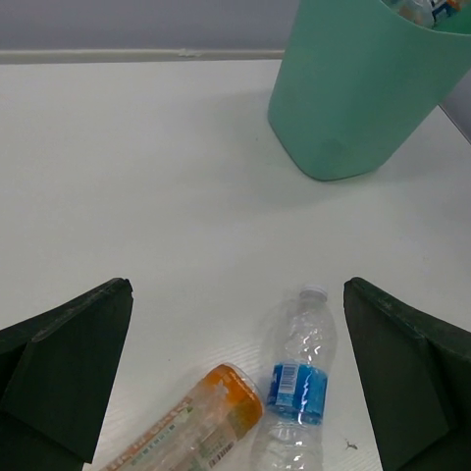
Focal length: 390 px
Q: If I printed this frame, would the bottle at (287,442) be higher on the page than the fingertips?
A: No.
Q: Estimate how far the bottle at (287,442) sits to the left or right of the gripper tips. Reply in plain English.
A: 3.9 cm to the right, roughly.
